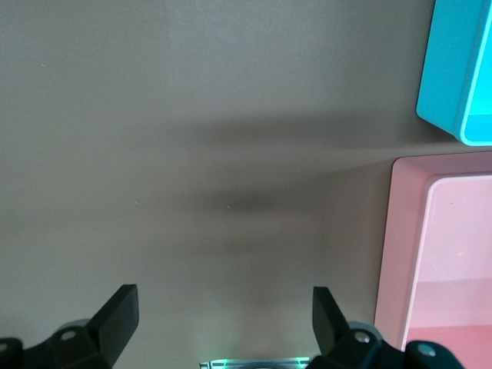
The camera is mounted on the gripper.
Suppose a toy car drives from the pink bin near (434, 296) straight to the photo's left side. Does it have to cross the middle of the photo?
yes
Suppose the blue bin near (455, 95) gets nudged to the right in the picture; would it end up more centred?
no
